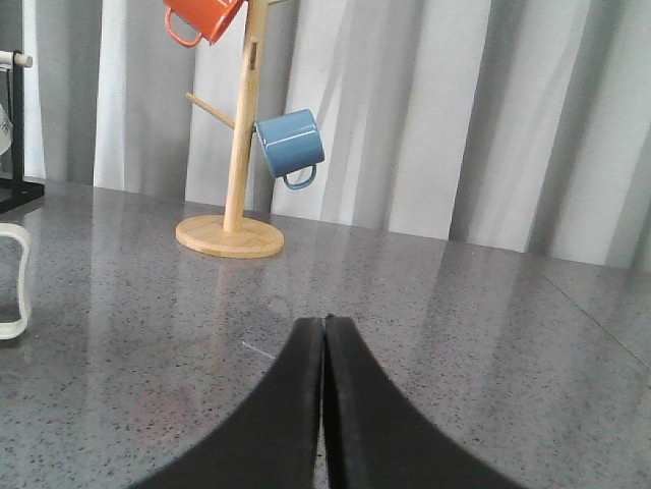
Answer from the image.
What's the distance to the surface at 91,194 from the camera position? Answer in a sentence. From the lens, the surface at 91,194 is about 69.8 cm away.
Judging by depth only, is the surface at 537,443 nearer to the viewer than the surface at 486,239? yes
Give me the range from the camera to the surface at 274,266. Answer in a sentence. The surface at 274,266 appears at a camera distance of 55.9 cm.
